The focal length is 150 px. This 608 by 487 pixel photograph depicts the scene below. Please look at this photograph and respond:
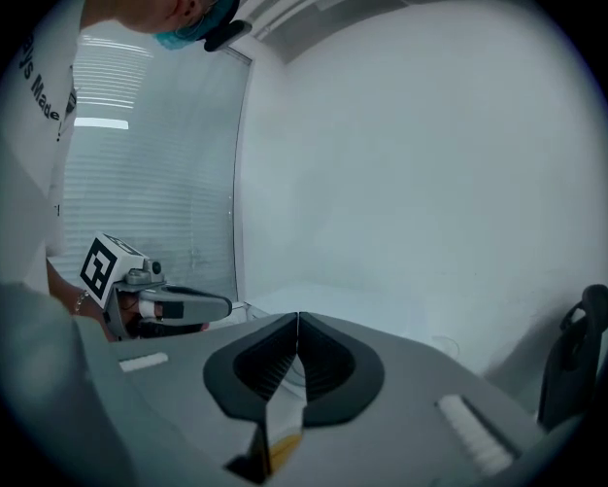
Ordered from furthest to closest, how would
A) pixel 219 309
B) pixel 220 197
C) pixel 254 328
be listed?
pixel 220 197
pixel 219 309
pixel 254 328

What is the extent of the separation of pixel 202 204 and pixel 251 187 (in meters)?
0.220

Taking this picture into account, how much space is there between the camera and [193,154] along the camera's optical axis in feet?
1.410

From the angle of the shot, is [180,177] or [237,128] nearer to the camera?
[180,177]

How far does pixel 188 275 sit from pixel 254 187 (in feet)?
1.470

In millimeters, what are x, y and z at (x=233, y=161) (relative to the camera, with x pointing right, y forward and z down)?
(-307, 558, -358)

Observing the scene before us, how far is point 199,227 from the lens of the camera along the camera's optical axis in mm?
473

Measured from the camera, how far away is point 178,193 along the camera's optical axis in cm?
40.7

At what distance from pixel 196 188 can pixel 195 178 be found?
3.8 centimetres

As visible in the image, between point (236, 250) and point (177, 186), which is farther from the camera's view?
point (236, 250)

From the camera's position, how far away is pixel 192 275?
0.452 metres

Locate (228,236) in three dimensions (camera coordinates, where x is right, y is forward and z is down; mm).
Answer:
(-308, 561, -28)

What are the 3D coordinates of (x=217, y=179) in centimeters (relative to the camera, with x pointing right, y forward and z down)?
(-34.9, 51.3, -25.9)

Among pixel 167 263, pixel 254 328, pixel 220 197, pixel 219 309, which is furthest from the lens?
pixel 220 197

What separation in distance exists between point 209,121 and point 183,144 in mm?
165

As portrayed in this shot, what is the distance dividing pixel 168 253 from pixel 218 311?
42.6cm

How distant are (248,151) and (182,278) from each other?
603mm

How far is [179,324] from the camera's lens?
0.122m

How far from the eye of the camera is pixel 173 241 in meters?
0.402

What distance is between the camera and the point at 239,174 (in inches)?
22.64

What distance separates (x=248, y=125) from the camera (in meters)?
0.581

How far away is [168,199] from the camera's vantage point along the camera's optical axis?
38.3 centimetres

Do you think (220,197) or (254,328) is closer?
(254,328)
